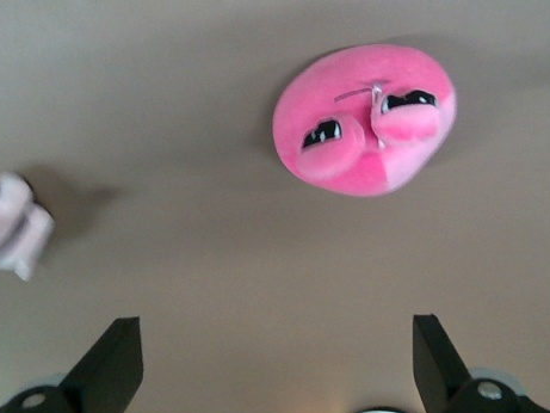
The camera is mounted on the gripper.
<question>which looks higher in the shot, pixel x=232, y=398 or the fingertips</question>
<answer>The fingertips</answer>
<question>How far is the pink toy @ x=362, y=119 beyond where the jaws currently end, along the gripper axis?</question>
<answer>About 23.7cm</answer>
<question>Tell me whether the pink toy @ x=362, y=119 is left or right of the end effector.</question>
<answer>Right</answer>
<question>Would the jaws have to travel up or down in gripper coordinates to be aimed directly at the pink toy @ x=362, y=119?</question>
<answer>Up</answer>
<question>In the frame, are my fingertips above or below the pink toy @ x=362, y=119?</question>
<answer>Below</answer>
